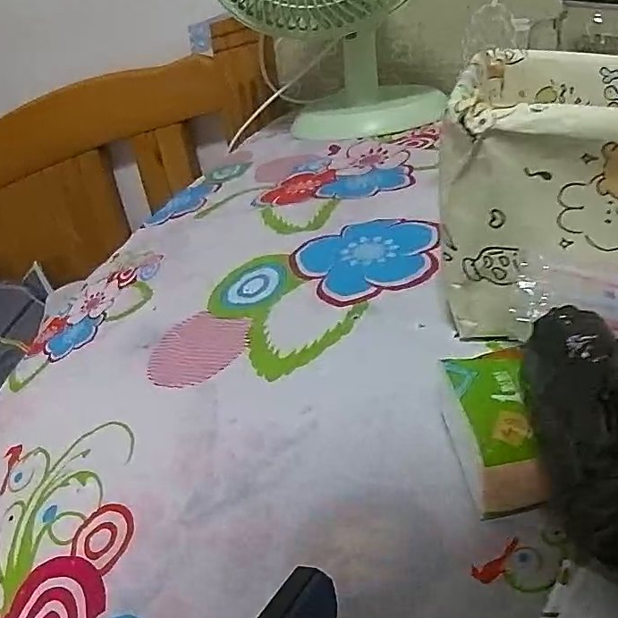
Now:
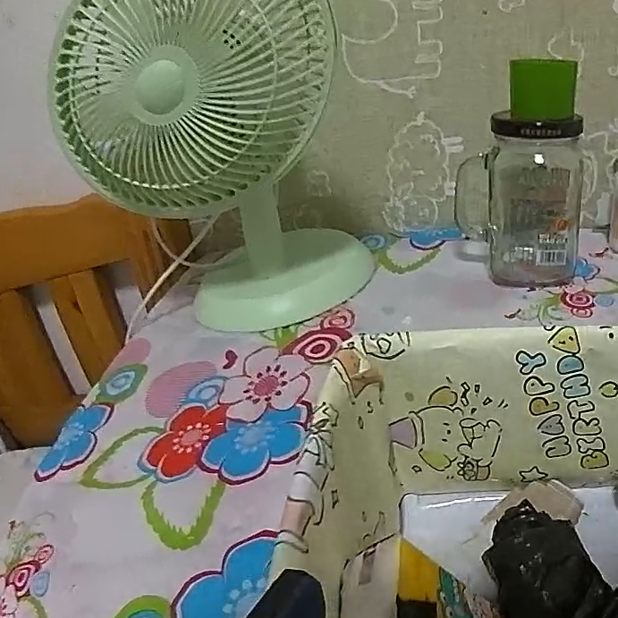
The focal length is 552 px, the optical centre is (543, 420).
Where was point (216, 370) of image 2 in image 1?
[321, 156]
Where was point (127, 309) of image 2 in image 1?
[206, 161]
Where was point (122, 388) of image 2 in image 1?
[229, 174]
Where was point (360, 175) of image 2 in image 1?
[439, 46]
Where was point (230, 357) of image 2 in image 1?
[333, 148]
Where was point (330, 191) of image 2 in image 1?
[412, 59]
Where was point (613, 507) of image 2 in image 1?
out of view
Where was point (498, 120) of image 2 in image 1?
out of view
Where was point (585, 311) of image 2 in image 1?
out of view
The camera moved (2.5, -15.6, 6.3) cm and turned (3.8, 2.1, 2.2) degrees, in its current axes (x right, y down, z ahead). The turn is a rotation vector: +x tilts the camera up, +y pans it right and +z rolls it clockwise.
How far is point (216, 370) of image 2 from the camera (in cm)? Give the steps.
Match in image 1: (321, 156)
Lens distortion: too large to triangulate
Depth by eye ≈ 35.3 cm
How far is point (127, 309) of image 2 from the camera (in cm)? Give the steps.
Match in image 1: (206, 161)
Lens distortion: too large to triangulate
Depth by eye ≈ 53.9 cm
